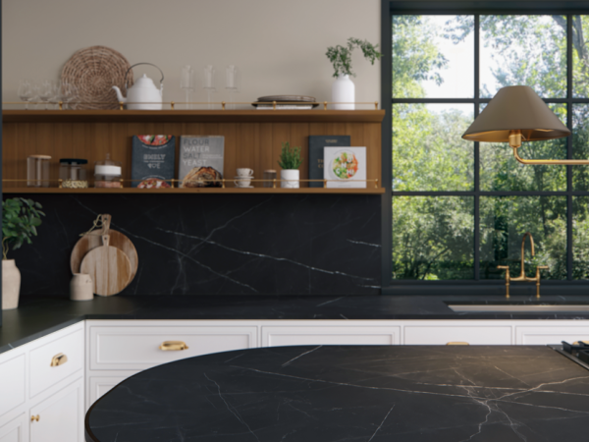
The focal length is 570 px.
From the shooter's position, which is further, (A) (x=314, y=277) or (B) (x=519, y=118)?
(A) (x=314, y=277)

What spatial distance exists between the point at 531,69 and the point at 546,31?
0.24m

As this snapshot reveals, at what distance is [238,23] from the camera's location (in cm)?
333

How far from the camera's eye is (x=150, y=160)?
10.8 ft

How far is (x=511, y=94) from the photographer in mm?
1432

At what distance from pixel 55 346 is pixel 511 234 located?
8.24 ft

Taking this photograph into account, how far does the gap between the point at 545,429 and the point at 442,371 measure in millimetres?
452

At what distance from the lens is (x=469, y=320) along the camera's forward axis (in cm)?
258

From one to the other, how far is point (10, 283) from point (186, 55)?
1539 millimetres

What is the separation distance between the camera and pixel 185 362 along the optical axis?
5.45 ft

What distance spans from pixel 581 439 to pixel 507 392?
0.99 ft

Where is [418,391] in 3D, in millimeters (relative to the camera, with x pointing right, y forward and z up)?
(296, 1336, -404)

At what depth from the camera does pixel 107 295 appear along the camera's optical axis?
330cm

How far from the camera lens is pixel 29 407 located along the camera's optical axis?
7.37 ft

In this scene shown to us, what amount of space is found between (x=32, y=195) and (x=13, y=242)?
281 mm

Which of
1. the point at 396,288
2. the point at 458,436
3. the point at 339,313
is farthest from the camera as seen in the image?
the point at 396,288

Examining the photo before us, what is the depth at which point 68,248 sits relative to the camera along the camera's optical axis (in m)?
3.36

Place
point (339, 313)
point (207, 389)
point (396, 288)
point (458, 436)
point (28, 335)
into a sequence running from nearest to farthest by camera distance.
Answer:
point (458, 436), point (207, 389), point (28, 335), point (339, 313), point (396, 288)

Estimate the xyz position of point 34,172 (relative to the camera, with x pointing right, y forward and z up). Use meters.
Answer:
(-1.42, 3.24, 0.27)

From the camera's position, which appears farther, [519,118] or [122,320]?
[122,320]

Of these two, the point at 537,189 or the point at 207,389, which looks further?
the point at 537,189

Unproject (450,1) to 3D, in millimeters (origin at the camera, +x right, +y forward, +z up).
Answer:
(910, 3259, 1281)

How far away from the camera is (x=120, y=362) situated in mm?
2667
